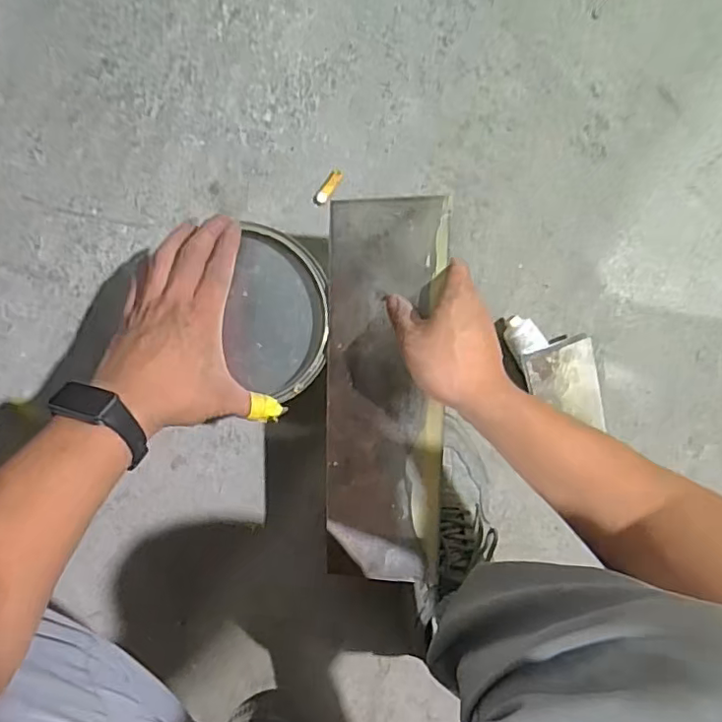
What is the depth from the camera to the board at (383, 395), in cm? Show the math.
Edge pixels: (390, 197), (378, 580)
Physical span parallel to the image plane: about 32.0 cm
Apparent span = sqrt((390 - 378)^2 + (580 - 197)^2) = 383 px
Focal length: about 560 px
Depth = focal length * physical span / apparent span = 560 * 32.0 / 383 = 46.8 cm
